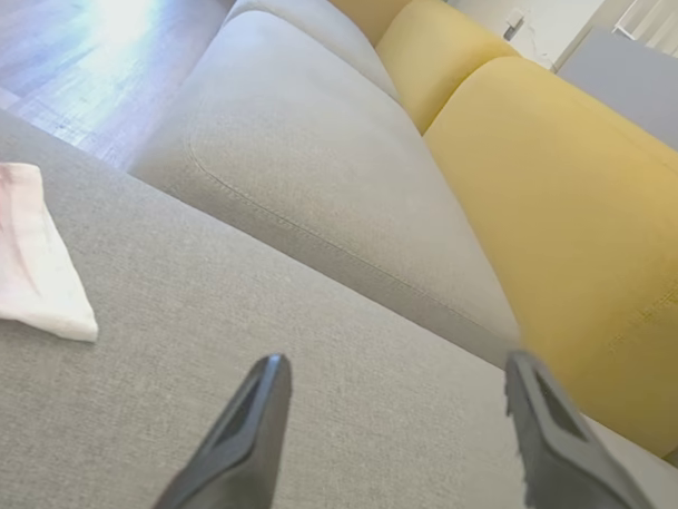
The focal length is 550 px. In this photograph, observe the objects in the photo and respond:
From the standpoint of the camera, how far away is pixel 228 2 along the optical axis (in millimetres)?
3200

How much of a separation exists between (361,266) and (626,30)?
1622mm

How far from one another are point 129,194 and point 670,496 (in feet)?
1.999

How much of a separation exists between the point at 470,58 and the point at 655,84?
54.3cm

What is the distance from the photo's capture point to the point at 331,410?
322mm

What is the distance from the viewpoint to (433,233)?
81.0 centimetres

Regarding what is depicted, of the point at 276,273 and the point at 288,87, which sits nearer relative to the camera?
the point at 276,273

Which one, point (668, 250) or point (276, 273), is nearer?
point (276, 273)

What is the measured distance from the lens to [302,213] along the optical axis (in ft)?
2.126

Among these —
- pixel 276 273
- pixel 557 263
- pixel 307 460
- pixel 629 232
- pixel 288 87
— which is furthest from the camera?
pixel 288 87

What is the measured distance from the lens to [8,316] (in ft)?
0.815

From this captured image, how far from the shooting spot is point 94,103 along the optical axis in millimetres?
1377

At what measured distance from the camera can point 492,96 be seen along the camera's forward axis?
4.654 ft

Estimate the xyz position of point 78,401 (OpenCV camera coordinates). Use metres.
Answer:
(-0.113, 0.064, 0.240)

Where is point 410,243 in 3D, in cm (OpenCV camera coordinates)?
(9.6, -1.4, 73.1)

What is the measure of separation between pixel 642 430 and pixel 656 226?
12.57 inches

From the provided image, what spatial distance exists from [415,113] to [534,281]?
3.405ft

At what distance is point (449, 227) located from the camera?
903 mm

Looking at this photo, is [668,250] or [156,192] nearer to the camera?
[156,192]

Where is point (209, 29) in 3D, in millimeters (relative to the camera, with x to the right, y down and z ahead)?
(-548, -963, 2529)

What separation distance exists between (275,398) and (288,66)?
106.7 centimetres

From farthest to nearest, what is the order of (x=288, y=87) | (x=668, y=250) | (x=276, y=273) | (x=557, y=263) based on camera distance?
(x=288, y=87)
(x=557, y=263)
(x=668, y=250)
(x=276, y=273)

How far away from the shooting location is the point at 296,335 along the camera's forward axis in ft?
1.206
